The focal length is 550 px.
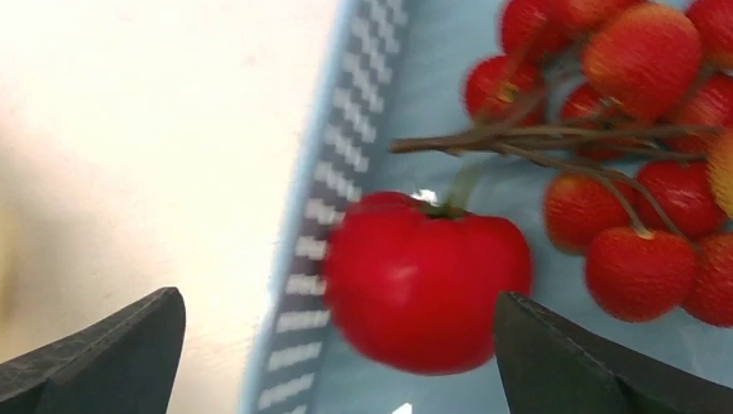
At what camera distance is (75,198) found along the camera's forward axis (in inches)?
12.31

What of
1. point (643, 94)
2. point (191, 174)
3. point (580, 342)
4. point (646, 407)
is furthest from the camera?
point (191, 174)

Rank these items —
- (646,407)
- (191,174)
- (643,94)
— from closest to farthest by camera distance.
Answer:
(646,407) → (643,94) → (191,174)

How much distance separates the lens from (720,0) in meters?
0.206

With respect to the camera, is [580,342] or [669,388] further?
[580,342]

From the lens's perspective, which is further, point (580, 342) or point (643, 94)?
point (643, 94)

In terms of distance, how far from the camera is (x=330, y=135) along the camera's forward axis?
0.211 m

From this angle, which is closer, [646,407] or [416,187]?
[646,407]

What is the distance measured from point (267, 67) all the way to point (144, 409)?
0.224 m

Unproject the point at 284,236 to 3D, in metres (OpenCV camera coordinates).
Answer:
(-0.029, 0.011, 0.196)

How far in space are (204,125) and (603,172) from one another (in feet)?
0.673

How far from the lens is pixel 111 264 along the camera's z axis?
302 mm

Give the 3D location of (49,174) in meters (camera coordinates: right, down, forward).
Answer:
(-0.188, -0.019, 0.318)

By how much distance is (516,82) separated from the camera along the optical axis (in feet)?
0.777

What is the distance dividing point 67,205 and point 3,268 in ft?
0.164

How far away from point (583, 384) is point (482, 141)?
13.7cm

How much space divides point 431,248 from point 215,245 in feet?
0.470

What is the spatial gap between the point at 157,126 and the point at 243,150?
55mm

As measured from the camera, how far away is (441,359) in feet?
0.636

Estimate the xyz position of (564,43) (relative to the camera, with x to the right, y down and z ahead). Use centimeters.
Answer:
(8.4, -6.9, 23.8)

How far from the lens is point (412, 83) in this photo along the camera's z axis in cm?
28.2

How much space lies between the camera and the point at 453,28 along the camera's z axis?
0.929ft

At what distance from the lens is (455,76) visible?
279 mm
